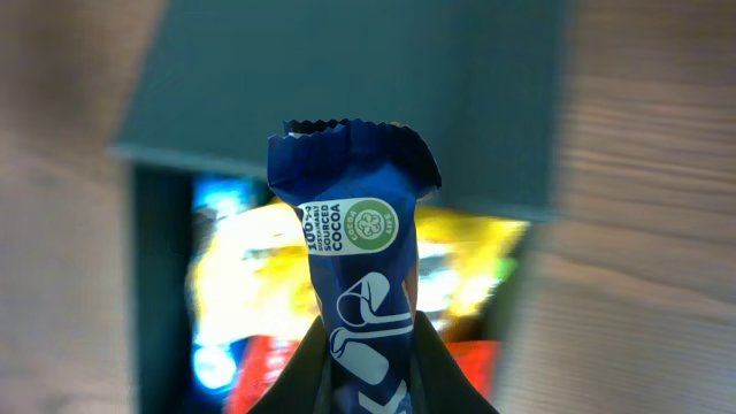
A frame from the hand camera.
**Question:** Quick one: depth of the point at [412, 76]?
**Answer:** 6.5 inches

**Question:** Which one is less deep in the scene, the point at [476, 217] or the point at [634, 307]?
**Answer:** The point at [476, 217]

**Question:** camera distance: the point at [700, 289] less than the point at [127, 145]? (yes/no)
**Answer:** No

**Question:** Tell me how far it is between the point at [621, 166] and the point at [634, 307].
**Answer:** 3.5 inches

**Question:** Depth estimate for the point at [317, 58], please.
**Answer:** 6.8 inches

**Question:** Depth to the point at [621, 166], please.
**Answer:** 8.4 inches

